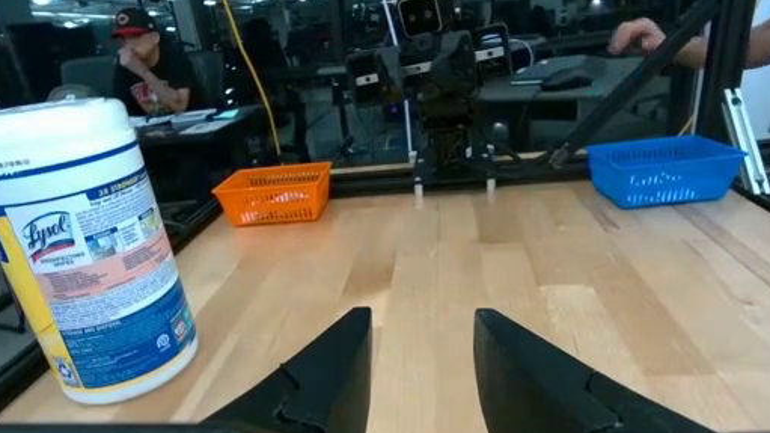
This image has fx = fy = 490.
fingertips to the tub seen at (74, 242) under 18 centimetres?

no

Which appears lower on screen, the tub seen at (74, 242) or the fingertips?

the fingertips

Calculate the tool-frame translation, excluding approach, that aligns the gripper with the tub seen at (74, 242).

left: 21.2 centimetres, down: 5.1 centimetres

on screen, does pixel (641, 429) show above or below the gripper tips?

below

